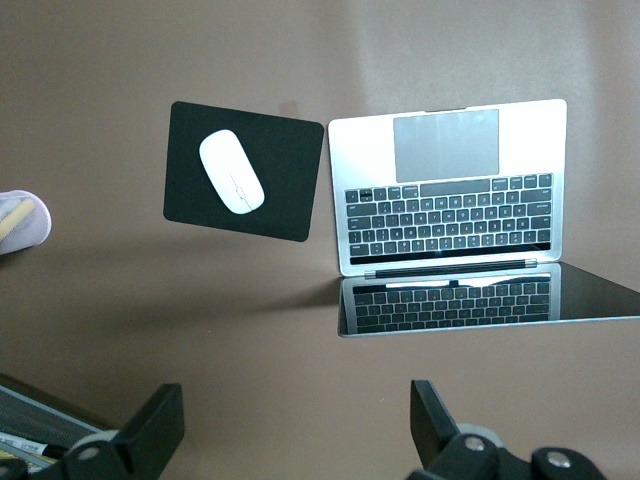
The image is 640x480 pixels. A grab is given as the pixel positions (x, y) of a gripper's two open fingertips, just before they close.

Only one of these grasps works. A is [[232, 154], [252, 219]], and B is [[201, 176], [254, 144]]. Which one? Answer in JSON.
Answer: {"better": "B", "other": "finger_hits_object"}

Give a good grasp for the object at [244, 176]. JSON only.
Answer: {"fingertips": [[209, 184], [258, 160]]}

